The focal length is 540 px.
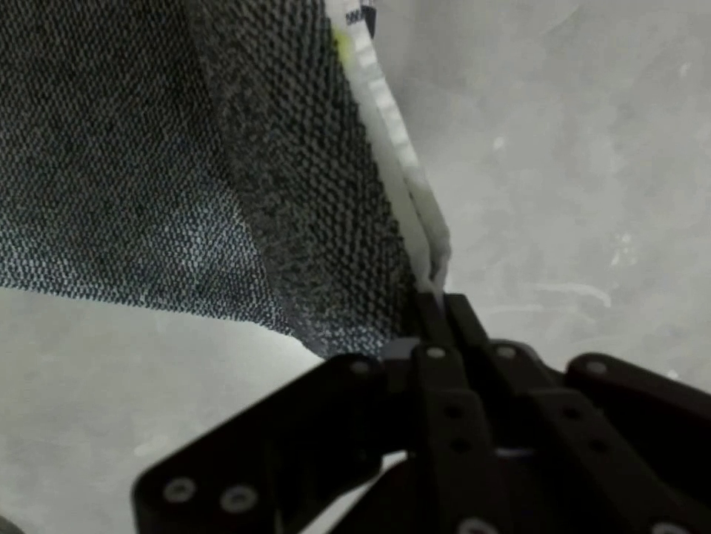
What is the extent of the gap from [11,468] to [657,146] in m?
0.438

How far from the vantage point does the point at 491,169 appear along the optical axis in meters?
0.326

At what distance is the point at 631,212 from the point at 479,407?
29.9 cm

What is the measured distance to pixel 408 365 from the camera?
127 millimetres

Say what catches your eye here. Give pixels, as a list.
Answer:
- towel (306,185)

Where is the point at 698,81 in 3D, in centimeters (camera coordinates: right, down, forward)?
(21.0, -11.3, 33.8)

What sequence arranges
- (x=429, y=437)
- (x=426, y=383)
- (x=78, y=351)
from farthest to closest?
(x=78, y=351) → (x=426, y=383) → (x=429, y=437)

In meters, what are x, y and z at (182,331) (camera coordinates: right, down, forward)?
(-0.101, 0.038, 0.316)

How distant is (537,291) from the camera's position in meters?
0.351

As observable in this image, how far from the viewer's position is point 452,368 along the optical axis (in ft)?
0.398

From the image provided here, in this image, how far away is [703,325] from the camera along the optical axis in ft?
1.250

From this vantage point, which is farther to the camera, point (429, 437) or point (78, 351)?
point (78, 351)

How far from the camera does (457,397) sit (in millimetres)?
103

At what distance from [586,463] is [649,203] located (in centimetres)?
31.4

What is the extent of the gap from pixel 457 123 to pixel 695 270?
19.7cm

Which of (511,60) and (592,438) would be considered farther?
(511,60)

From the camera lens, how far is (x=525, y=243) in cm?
34.1

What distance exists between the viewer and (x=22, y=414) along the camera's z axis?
1.021 ft
